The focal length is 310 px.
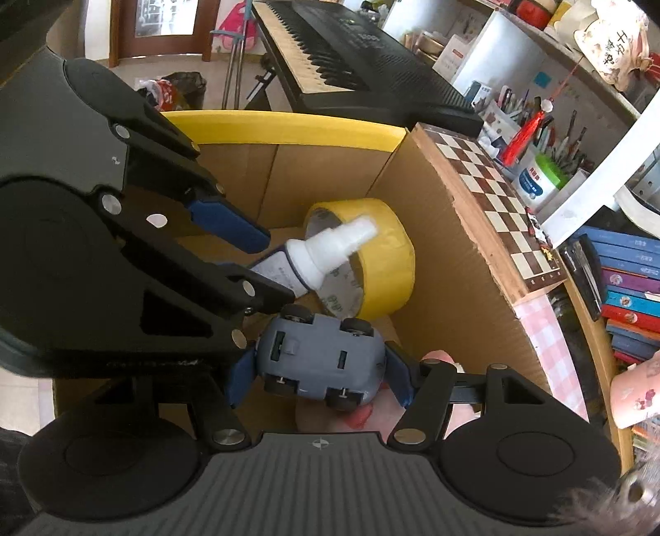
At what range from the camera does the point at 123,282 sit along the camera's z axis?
2.47 inches

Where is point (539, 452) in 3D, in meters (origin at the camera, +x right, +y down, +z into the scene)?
(0.044, 0.035, 0.042)

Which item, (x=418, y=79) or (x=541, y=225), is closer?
(x=541, y=225)

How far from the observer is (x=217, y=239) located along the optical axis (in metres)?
0.25

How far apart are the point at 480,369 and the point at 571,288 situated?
33.1 centimetres

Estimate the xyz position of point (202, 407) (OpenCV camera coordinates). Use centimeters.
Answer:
(-2.7, 3.1, 6.3)

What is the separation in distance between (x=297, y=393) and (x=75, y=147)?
0.12 metres

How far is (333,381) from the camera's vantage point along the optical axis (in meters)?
0.12

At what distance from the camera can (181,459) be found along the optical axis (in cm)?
4.6

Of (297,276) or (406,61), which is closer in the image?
(297,276)

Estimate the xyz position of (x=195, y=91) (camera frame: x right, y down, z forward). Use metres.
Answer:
(-0.540, -0.796, 1.094)

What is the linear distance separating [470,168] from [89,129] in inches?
16.67

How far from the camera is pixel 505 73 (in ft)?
1.71

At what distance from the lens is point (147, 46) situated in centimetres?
166.8

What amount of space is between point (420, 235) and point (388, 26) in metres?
0.91

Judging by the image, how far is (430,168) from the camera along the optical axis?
0.20m

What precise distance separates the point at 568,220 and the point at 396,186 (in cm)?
31.4

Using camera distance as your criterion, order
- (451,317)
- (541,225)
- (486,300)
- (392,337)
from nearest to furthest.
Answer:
(486,300) < (451,317) < (392,337) < (541,225)

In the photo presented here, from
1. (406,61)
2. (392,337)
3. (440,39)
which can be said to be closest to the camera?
(392,337)

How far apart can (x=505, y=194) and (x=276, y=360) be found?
40.7 cm

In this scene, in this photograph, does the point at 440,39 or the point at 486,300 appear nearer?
the point at 486,300

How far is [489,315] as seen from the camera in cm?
16.0

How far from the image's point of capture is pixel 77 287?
0.05m
